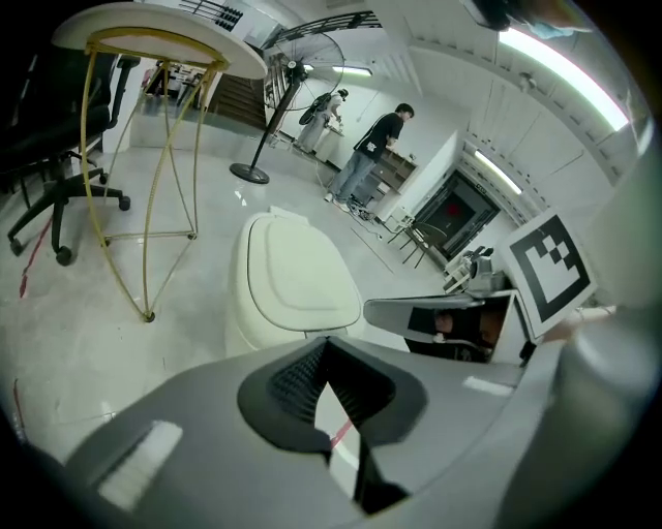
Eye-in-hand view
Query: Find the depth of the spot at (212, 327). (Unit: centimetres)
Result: ~42.1 cm
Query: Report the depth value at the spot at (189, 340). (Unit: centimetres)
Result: ~34.9 cm
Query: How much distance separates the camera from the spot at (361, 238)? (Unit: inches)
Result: ~70.6 in
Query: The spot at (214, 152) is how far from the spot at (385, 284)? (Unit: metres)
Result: ~2.167 m
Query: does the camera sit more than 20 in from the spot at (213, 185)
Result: yes
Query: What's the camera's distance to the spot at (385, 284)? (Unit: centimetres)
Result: ~131.8 cm
